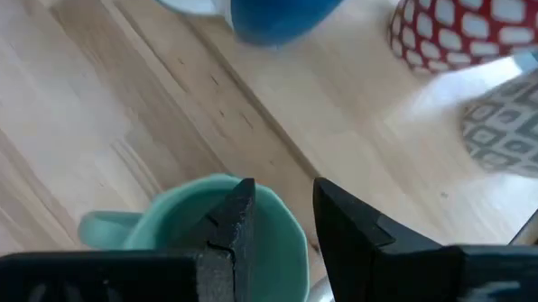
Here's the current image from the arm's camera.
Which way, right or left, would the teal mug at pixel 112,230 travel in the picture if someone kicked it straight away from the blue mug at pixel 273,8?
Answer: left
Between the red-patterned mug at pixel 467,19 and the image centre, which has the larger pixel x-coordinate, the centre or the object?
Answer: the object
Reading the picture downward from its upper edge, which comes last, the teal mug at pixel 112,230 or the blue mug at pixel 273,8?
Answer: the teal mug
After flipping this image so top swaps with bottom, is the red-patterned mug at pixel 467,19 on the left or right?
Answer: right
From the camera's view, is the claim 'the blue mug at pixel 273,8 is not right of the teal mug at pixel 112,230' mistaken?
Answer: yes
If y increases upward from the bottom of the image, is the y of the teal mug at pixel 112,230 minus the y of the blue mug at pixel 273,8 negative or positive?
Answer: negative
